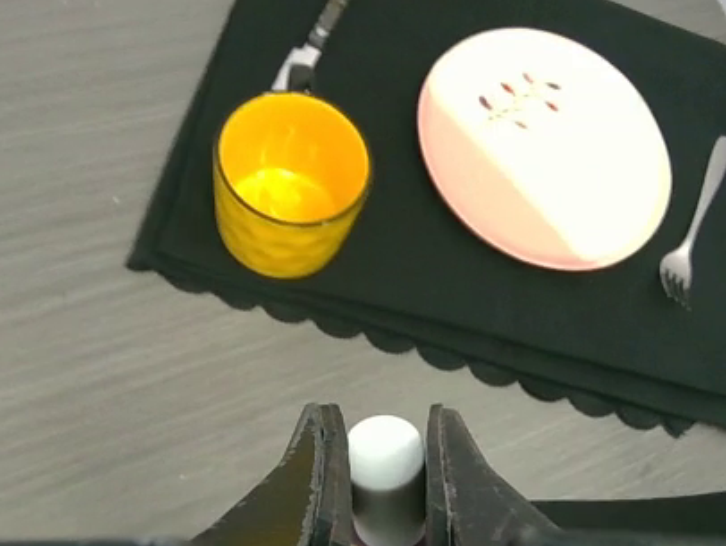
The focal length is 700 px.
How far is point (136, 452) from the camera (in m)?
0.411
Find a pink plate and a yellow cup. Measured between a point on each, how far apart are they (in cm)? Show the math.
Pink plate: pixel (546, 145), depth ≈ 54.0 cm
Yellow cup: pixel (290, 181), depth ≈ 47.1 cm
Gap across the image ≈ 19.1 cm
Depth gap = 54.0 - 47.1 = 6.9 cm
Straight-line distance = √(gap across the image² + depth gap²) = √(19.1² + 6.9²) = 20.3 cm
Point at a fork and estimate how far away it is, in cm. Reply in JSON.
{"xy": [692, 228], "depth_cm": 55.8}
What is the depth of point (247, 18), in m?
0.510
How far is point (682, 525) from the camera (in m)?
0.138
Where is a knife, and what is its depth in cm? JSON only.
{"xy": [333, 9], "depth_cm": 52.8}
